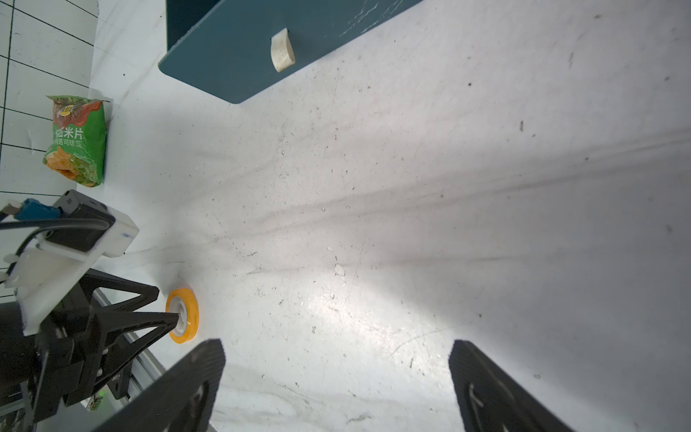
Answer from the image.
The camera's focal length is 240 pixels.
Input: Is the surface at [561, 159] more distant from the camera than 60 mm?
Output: Yes
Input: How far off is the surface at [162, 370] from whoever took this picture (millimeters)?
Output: The depth is 288 mm.
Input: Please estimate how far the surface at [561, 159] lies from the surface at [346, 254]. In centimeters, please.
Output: Best guess: 12.5 cm.
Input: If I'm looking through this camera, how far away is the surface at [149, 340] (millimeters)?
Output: I'd say 249 mm.
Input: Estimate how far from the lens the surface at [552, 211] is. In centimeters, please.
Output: Depth: 11.4 cm.
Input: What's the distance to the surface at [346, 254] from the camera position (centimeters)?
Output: Estimated at 16.9 cm.
